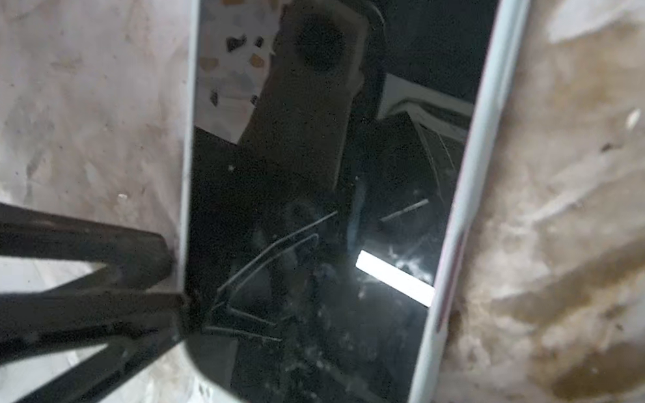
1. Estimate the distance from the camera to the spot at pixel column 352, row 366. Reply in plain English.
It's roughly 10.0 centimeters from the lens.
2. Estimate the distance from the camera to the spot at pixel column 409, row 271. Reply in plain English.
It's roughly 8.9 centimeters from the lens.
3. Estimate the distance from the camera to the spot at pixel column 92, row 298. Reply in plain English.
It's roughly 11.2 centimeters from the lens.
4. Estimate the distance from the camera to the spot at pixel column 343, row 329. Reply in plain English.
It's roughly 10.1 centimeters from the lens.
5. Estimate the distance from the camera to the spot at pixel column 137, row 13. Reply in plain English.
It's roughly 13.9 centimeters from the lens.
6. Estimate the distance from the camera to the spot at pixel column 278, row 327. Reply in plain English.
It's roughly 11.3 centimeters from the lens.
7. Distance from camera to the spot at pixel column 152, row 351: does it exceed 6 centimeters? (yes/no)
yes
